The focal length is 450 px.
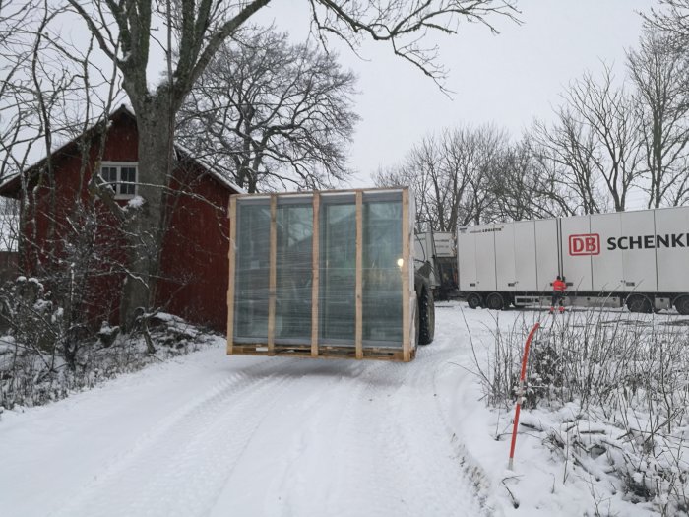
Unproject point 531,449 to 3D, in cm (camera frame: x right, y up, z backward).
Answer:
(143, -146, -343)

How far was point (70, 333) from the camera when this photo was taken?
7180 millimetres

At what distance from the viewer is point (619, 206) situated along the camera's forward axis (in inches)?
951

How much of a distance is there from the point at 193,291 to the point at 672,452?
11.0 metres

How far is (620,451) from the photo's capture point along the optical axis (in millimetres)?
3150

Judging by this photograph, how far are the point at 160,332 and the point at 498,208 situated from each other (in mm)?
26930

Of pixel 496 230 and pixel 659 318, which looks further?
pixel 496 230

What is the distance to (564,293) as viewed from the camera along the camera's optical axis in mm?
15492

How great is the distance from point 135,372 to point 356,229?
12.9 ft

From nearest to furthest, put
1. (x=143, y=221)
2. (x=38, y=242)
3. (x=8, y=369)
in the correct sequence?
1. (x=8, y=369)
2. (x=143, y=221)
3. (x=38, y=242)

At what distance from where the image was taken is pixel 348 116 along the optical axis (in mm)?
21109

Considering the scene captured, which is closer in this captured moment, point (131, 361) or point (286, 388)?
point (286, 388)

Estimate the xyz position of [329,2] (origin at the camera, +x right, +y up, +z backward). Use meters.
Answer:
(-0.34, 5.65, -9.90)

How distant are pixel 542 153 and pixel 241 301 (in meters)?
25.4

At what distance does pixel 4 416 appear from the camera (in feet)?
15.3

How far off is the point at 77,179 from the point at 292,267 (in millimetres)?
9062

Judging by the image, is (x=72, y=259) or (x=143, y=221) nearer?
(x=72, y=259)

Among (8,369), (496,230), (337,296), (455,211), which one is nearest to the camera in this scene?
(337,296)

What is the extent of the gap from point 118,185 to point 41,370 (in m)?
6.35

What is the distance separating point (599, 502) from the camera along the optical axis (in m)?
2.75

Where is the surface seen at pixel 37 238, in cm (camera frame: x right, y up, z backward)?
(-800, 51, -1170)

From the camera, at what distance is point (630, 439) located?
3258 mm

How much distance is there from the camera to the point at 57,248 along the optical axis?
34.3 ft
